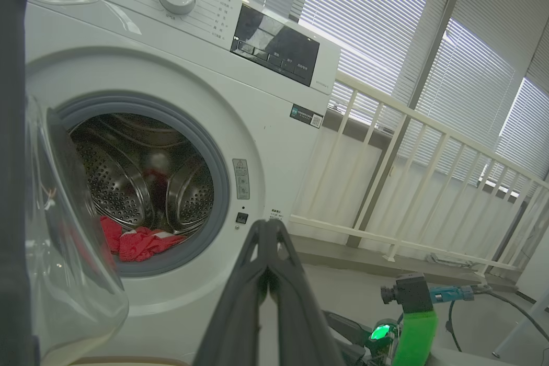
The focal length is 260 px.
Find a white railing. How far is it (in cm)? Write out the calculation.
Location: (460, 231)
Opposite edges: (400, 253), (449, 127)
Apparent span = √((449 - 400)² + (253 - 127)²) = 135 px
Real span ≈ 89.1 cm
Depth = focal length · real span / apparent span = 260 · 89.1 / 135 = 171.6 cm
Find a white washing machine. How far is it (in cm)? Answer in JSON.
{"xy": [211, 68], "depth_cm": 39.4}
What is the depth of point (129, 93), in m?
0.377
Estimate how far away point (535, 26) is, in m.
1.578
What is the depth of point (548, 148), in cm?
189.7
